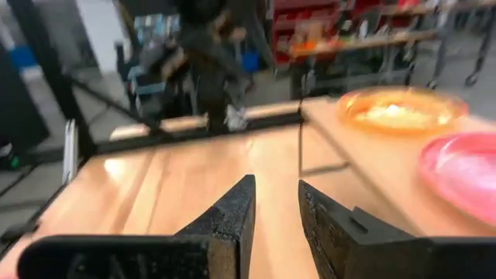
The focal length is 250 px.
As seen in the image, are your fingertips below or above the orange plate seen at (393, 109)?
below
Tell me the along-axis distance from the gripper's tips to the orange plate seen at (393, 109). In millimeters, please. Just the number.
266
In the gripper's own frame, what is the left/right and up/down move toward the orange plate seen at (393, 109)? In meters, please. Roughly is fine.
right by 0.20 / down by 0.03
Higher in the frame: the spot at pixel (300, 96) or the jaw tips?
the spot at pixel (300, 96)
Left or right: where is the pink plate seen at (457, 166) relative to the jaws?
right
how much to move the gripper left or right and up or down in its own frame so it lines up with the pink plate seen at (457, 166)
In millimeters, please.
right by 173 / down by 42
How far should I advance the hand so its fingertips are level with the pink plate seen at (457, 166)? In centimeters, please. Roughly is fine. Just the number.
10
